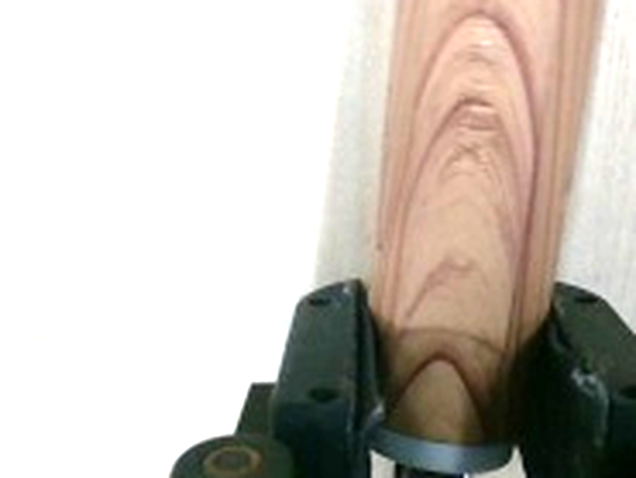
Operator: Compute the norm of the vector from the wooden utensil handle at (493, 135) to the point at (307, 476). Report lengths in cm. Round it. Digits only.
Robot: 4
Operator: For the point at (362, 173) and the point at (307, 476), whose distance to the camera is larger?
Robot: point at (362, 173)
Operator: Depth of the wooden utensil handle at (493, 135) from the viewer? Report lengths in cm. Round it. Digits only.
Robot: 8
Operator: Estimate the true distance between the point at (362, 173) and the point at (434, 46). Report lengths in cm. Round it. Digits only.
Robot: 3
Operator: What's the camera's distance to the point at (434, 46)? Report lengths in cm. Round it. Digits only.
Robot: 8
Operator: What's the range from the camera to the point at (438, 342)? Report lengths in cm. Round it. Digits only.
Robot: 9
